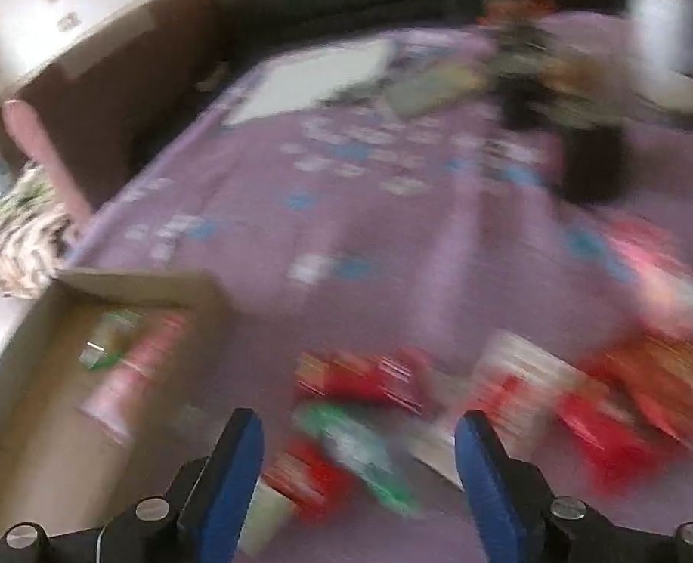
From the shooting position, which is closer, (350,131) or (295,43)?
(350,131)

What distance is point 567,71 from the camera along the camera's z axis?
0.24 meters

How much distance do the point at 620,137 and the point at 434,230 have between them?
0.442 ft

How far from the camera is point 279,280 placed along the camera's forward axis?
0.31 m

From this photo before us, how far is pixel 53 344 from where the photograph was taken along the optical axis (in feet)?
1.12

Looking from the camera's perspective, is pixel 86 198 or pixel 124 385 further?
pixel 86 198

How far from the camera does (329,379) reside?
0.23m

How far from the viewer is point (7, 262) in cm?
176.1

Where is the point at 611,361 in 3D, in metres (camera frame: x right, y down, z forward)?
(0.122, 0.036, 0.187)

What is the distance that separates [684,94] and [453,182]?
22.3cm

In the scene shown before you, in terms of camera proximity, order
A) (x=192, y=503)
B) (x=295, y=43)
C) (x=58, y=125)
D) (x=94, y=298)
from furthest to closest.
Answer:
(x=295, y=43)
(x=58, y=125)
(x=94, y=298)
(x=192, y=503)

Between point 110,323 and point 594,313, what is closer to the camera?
point 594,313

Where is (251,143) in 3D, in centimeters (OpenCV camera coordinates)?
(-10.4, -15.0, 48.6)

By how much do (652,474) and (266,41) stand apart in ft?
5.51

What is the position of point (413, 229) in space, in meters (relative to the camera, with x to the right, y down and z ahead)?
(0.044, -0.034, 0.303)

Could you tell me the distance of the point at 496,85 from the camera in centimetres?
34.1

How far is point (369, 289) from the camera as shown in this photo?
27.9 centimetres

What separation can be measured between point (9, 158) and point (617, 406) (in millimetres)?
3583

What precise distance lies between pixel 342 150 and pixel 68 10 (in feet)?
8.11

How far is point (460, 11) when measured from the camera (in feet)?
3.88

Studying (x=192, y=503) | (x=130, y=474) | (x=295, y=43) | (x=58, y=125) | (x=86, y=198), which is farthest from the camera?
(x=295, y=43)

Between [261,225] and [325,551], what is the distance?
0.25 metres

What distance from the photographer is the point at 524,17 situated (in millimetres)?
356
